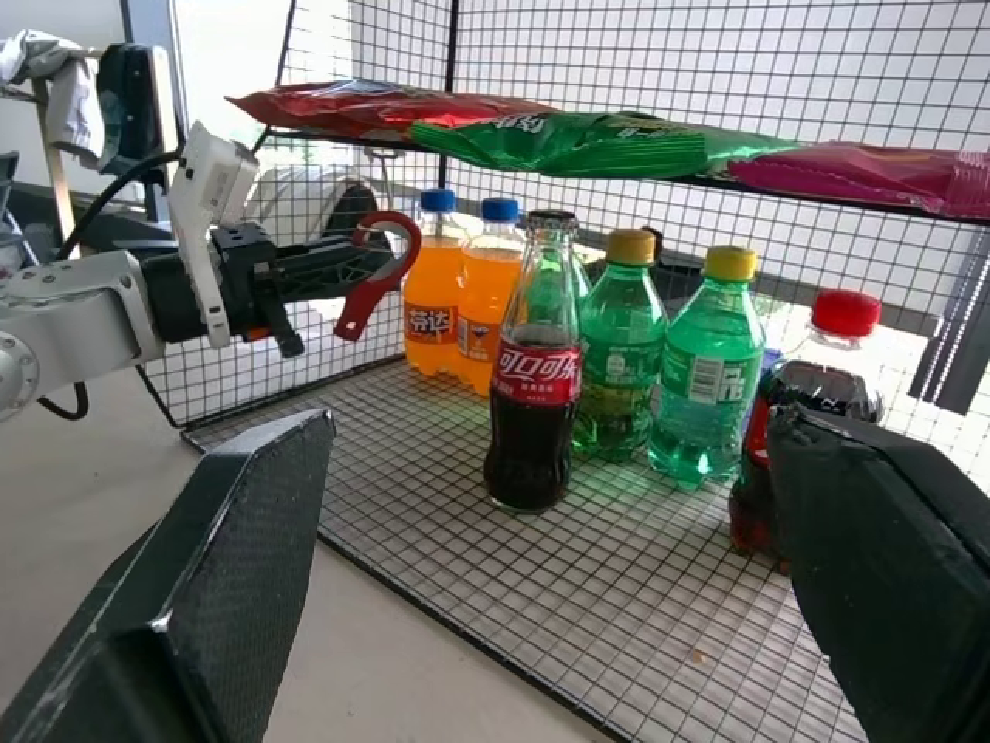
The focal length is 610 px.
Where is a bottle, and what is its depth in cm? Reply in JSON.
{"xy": [537, 370], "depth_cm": 34.3}
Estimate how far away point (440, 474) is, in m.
0.411
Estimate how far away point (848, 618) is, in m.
0.075
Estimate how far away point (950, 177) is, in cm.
18.5
